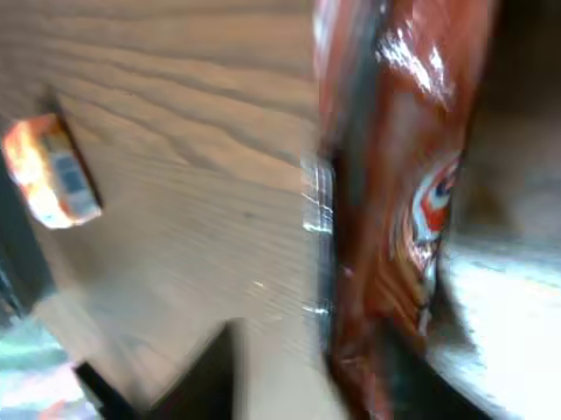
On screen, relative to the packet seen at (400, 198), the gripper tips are lower.
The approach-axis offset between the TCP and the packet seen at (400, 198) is 0.008 metres.
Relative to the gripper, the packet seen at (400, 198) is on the right.
